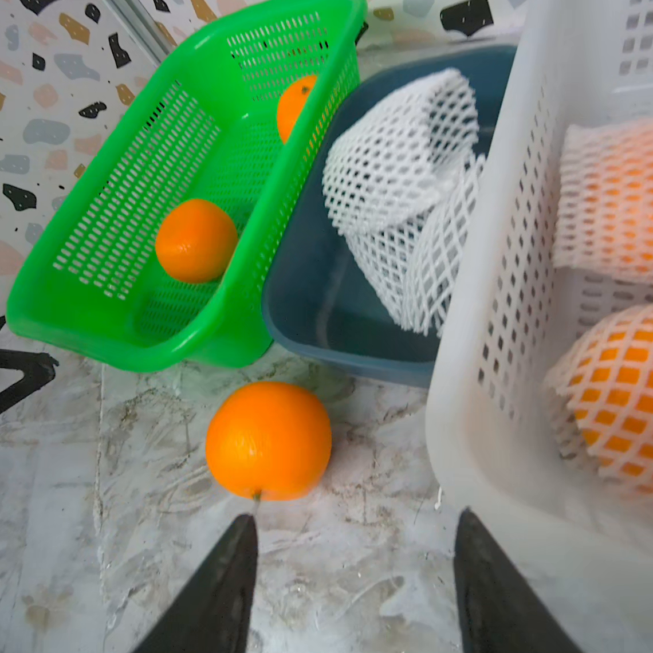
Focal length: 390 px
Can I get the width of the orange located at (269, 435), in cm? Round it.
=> Roughly 7 cm
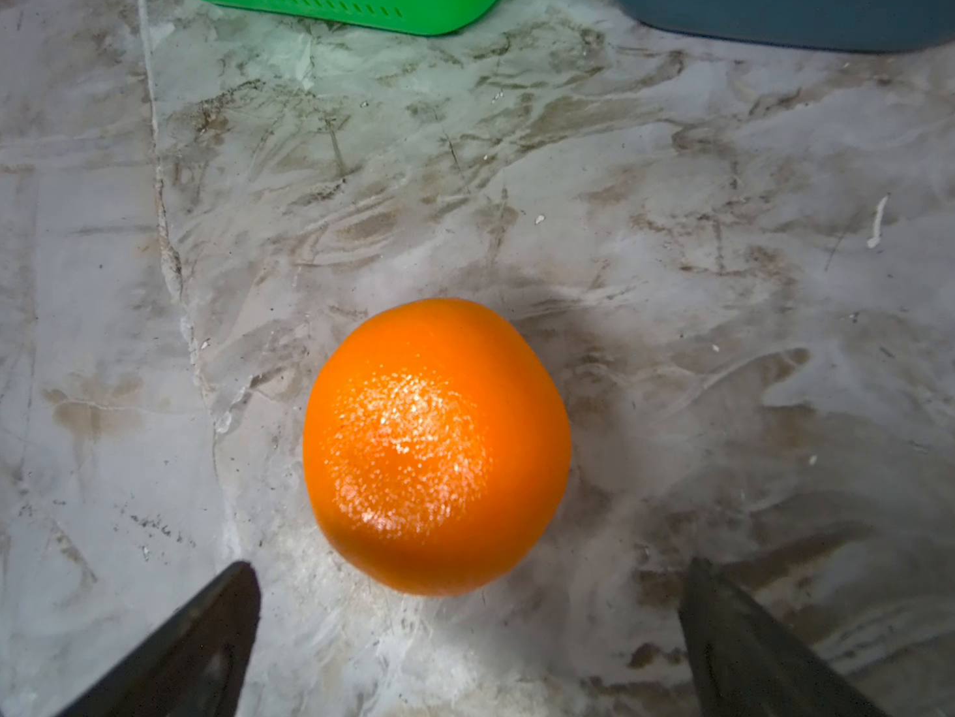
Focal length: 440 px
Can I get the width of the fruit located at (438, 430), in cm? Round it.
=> Roughly 7 cm
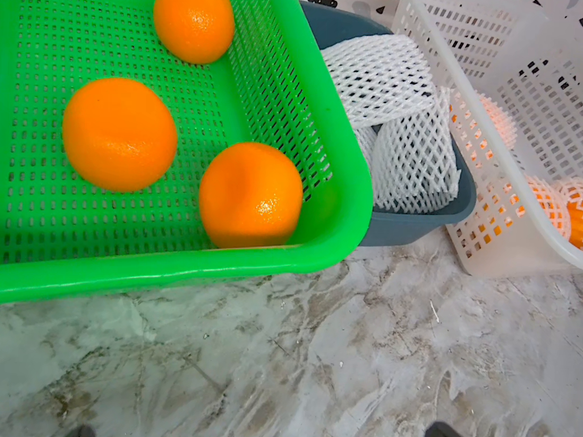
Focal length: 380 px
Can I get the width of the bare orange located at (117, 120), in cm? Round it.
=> Roughly 7 cm
